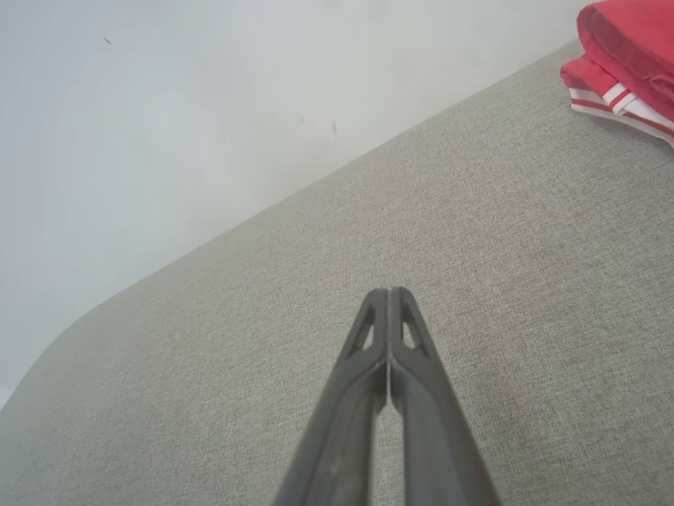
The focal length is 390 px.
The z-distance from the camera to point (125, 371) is 0.378 meters.
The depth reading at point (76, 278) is 0.834 meters.
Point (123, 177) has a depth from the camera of 0.696 meters.
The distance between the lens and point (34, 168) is 0.698 meters.
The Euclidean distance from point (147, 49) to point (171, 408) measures 0.491 meters.
